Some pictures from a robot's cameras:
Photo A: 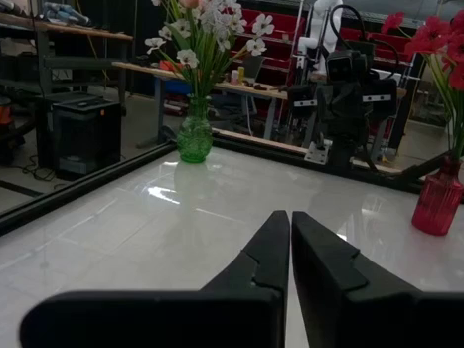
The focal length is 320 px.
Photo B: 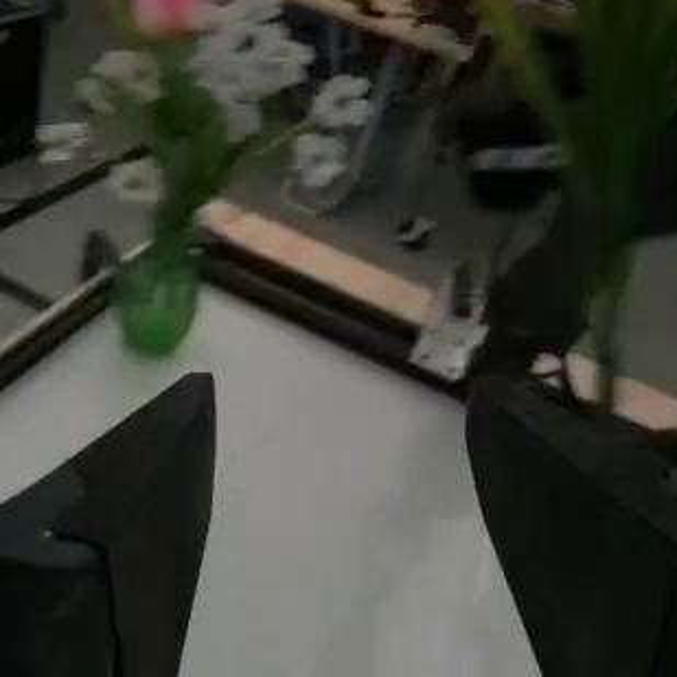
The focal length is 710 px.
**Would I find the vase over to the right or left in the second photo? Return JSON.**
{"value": "left"}

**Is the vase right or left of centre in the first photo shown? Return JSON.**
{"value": "right"}

